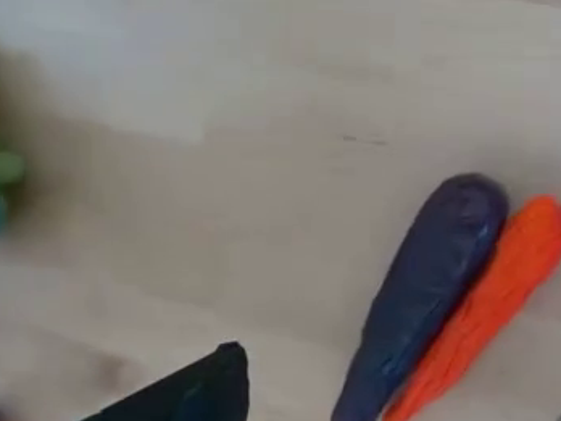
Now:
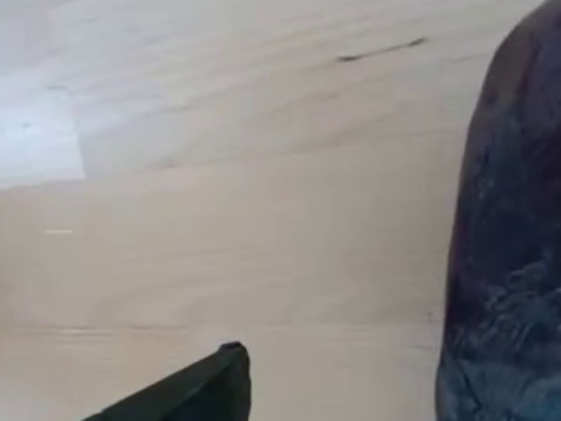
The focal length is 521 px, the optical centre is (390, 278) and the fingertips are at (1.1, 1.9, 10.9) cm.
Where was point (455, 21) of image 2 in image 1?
[400, 140]
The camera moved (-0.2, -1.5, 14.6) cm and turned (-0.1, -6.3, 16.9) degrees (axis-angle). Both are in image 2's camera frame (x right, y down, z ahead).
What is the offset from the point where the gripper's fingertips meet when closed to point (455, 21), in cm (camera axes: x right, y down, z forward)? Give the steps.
Same point in image 1: (400, 140)
Lens distortion: small
Without the rotation = (400, 140) rotated by (0.1, 6.3, -16.9) degrees = (416, 133)
Shift in y = 133 - 21 = 112 px
Pixels from centre = 133 - 278 = -145 px
Depth = (focal length * move down - pixels from centre * move ahead) / shift = (521 * (-1.5) - (-145) * 14.6) / 112 = (-781.5 - (-2117)) / 112 = 1335.5 / 112 = 11.9 cm
Right of the camera = (x - centre x) * depth / focal length = (455 - 390) * 11.9 / 521 = 1.5 cm
Down from the camera = (y - centre y) * depth / focal length = (21 - 278) * 11.9 / 521 = -5.9 cm
From the fingertips = (right, down, depth) - fingertips = (1.5, -5.9, 11.9) - (1.1, 1.9, 10.9) = (0.4, -7.8, 1.0) cm
Would closing now pinch that exact spot? no
